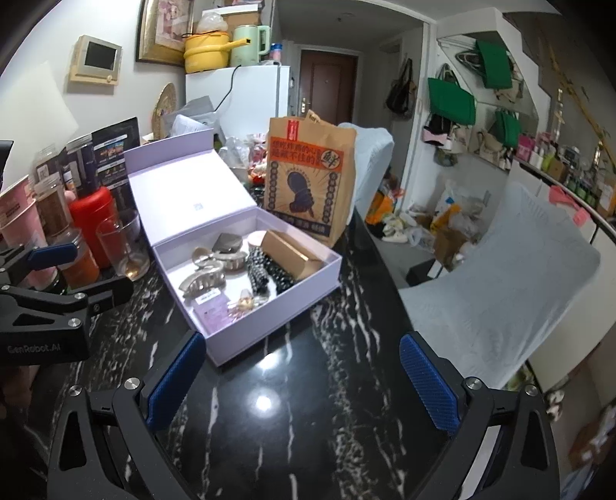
Operator: What margin of depth does the spot at 425,193 have over the spot at 471,211? In inches, please. Leave out the unit.
Robot: 10.0
Operator: In this photo, does the spot at 320,174 lie less than 7 in from the point the shot was taken from?
Robot: No.
Operator: What is the distance between the camera and the spot at 380,459? In inches, please. Leave out the unit.
Robot: 6.9
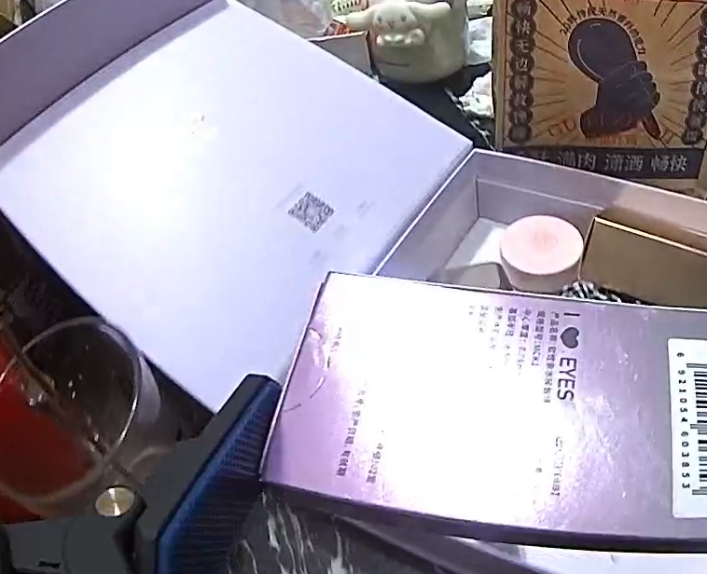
Operator: What margin of depth does the spot at 450,218 have over the spot at 545,457? In inches, please. Leave out the unit.
Robot: 9.8
Operator: In this photo, does the spot at 193,57 lie less than 6 in from the point the shot was taken from?
Robot: No.
Operator: What is the distance between the camera and the spot at 161,262? In inches, please. Leave out the unit.
Robot: 10.7
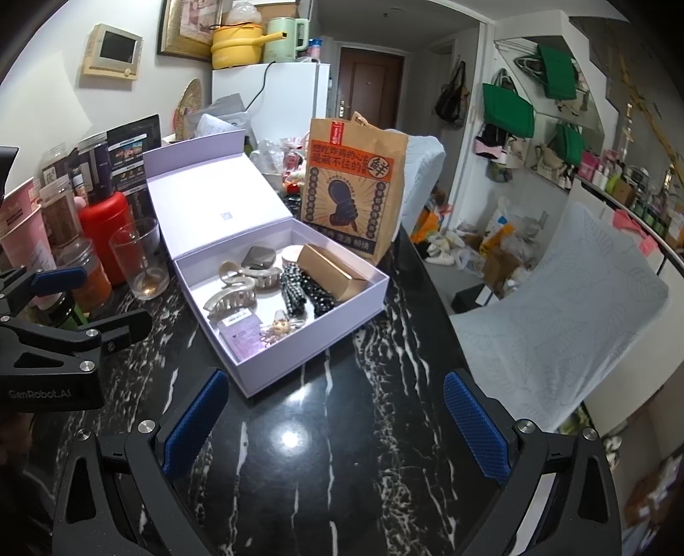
Operator: What margin of depth does the spot at 508,272 have over the spot at 210,81? In inches, please. Leave out the unit.
Robot: 25.2
Operator: In this photo, does the spot at 180,374 lie less than 20 in from the point the shot was taken from?
Robot: Yes.
Operator: What is the distance between the camera and the spot at 231,360? In inches, please. Leave out the unit.
Robot: 9.0
